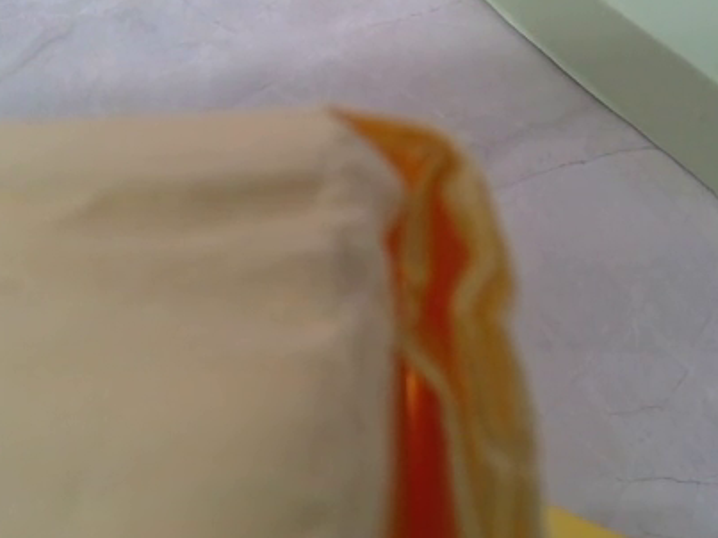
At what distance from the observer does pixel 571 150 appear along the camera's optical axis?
20.1cm

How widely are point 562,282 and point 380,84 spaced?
9.1cm

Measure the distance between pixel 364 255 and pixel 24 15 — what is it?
0.217m

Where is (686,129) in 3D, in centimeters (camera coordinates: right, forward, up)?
(8.4, 17.3, 3.6)

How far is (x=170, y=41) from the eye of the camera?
26.7cm

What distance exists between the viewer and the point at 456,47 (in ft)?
0.745

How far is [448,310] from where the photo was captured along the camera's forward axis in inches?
7.25

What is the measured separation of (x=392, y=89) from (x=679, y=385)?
125mm

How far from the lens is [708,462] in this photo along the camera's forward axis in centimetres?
16.1

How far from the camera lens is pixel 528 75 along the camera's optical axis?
215mm

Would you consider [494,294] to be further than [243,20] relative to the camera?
No

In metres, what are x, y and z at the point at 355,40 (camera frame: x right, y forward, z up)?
(-0.001, 0.241, 0.080)

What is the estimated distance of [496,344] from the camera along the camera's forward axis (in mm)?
183

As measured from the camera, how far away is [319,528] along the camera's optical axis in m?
0.075

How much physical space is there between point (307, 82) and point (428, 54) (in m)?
0.043

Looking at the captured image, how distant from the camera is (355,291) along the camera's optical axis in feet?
0.566

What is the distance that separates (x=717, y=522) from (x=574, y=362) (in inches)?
1.87

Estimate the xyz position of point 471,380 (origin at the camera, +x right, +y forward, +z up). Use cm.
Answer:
(2.9, 17.8, -2.8)

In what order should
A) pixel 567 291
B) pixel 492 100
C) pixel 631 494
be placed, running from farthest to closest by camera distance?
pixel 492 100 → pixel 567 291 → pixel 631 494

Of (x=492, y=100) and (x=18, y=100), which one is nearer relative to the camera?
(x=492, y=100)

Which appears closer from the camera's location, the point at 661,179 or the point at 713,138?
the point at 713,138

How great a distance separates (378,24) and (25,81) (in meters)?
0.147

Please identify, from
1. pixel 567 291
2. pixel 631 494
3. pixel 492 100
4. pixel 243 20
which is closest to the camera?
pixel 631 494
